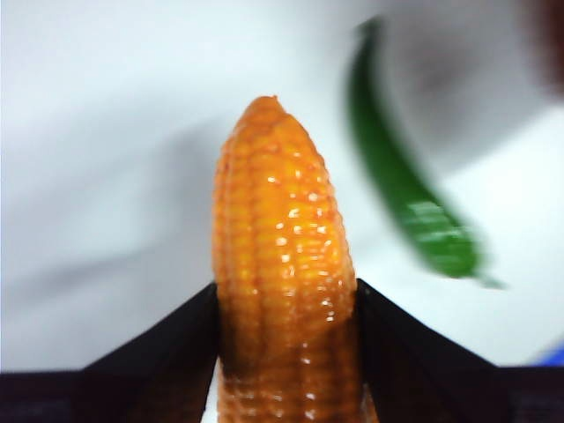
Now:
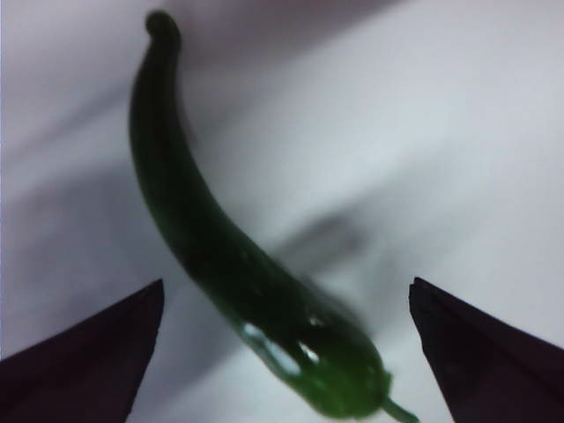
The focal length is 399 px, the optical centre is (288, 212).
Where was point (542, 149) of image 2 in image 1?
out of view
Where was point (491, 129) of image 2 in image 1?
out of view
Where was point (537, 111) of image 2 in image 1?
out of view
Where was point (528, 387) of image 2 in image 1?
on the gripper
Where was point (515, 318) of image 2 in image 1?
out of view
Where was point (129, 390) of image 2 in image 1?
on the gripper
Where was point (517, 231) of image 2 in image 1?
out of view
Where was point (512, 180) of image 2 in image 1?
out of view
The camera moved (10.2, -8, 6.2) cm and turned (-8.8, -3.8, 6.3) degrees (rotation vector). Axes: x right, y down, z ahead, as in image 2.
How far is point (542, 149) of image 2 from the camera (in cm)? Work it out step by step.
In image 1: out of view, so can't triangulate
Estimated depth ≈ 18.6 cm
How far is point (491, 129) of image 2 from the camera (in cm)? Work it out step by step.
In image 1: out of view, so can't triangulate
Estimated depth ≈ 18.2 cm
